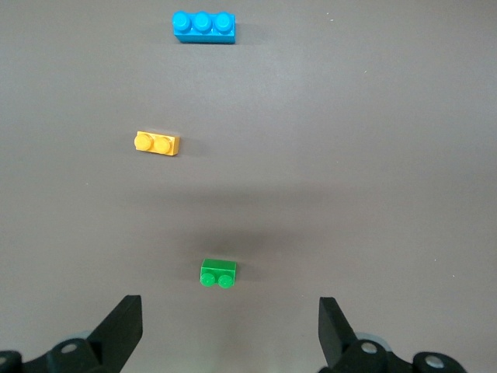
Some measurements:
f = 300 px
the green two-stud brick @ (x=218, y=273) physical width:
5 cm
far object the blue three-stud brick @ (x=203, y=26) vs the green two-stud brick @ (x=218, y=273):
the green two-stud brick
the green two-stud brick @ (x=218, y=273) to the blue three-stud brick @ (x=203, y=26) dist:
41 cm
